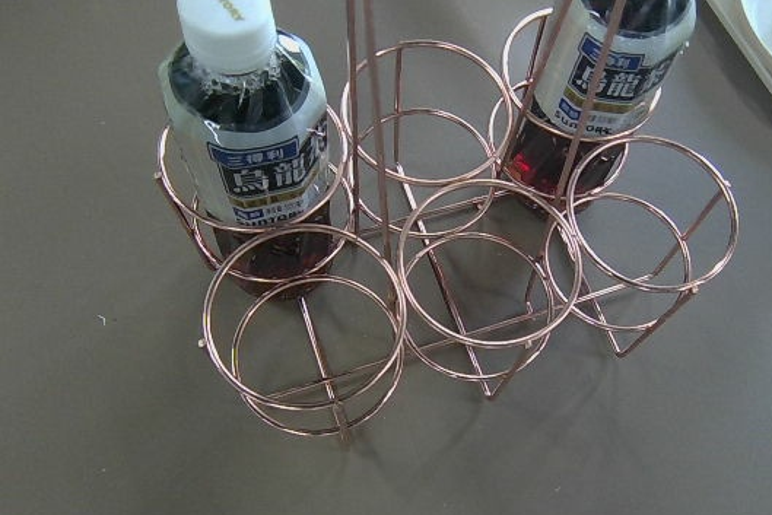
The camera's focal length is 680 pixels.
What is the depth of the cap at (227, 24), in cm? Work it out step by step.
Physical span ≈ 2.9 cm
Endpoints: (181, 24), (275, 24)
Span in pixels = 275 - 181 = 94 px
Distance from the camera = focal length · physical span / span in pixels = 680 · 2.9 / 94 = 21.0 cm
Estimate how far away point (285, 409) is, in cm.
38.0
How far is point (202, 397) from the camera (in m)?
0.391
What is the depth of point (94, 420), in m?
0.379
